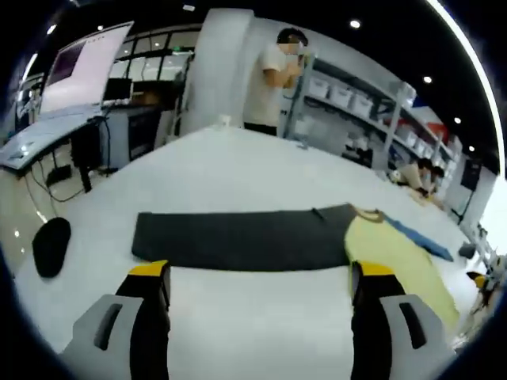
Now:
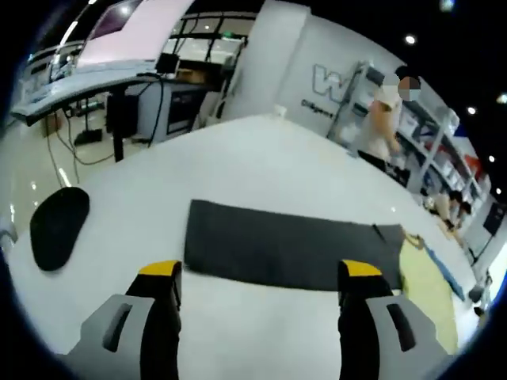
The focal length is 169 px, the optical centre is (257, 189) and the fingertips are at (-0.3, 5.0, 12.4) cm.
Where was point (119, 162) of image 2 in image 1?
[88, 193]
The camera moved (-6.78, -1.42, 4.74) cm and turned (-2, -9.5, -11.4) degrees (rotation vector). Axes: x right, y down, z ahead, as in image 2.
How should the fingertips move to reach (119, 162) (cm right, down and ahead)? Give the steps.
Match in image 1: (88, 193)
Lens distortion: too large to triangulate
Depth by eye: about 19.4 cm
Right of the camera: about -21.4 cm
Down from the camera: about -4.2 cm
From the fingertips = (right, down, depth) - fingertips = (-21.4, -4.2, 19.4) - (-0.3, 5.0, 12.4) = (-21.1, -9.2, 7.0) cm
Would the fingertips close on that exact spot? no
